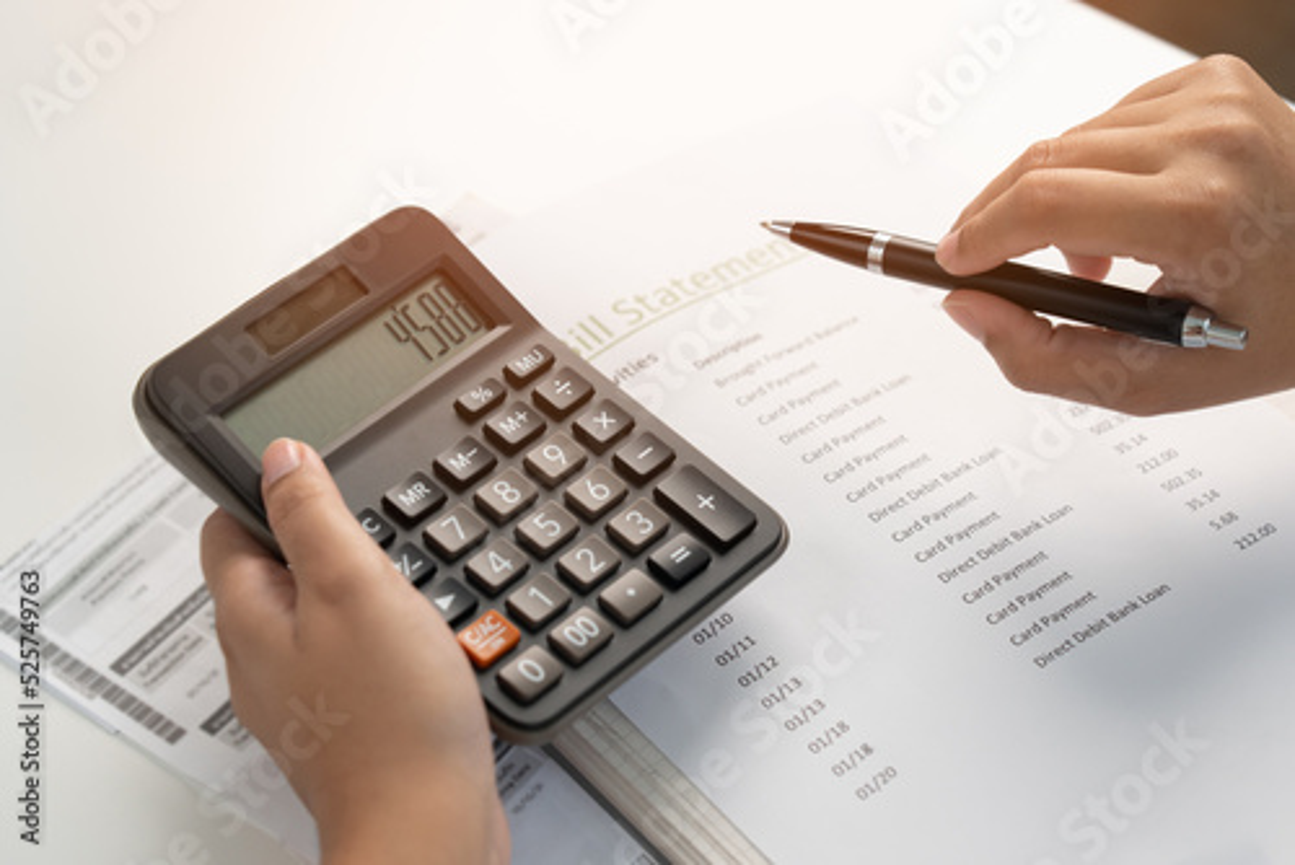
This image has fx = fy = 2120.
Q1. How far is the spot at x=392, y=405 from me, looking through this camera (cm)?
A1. 55.4

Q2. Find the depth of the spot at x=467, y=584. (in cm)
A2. 52.2

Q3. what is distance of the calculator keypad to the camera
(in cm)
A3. 53.3

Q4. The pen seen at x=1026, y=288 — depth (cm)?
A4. 56.3

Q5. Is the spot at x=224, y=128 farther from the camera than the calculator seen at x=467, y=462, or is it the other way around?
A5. spot at x=224, y=128

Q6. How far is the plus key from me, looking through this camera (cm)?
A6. 53.4

